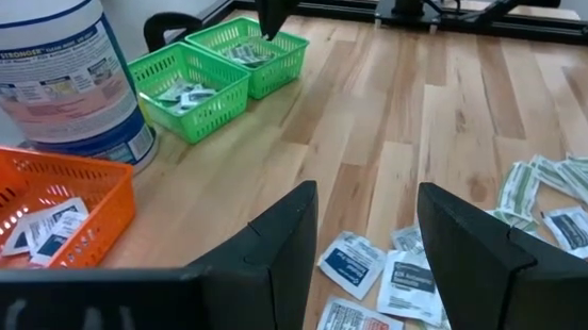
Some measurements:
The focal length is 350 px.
With the gripper at the image centre, which of its sides is more likely to bump the orange bin at pixel (43, 179), right or left?
(A) right (B) left
(B) left
With the camera turning rightward, would whatever is at the centre of the current view leave the shot later or earlier than the orange bin at pixel (43, 179)?
(A) later (B) earlier
(A) later
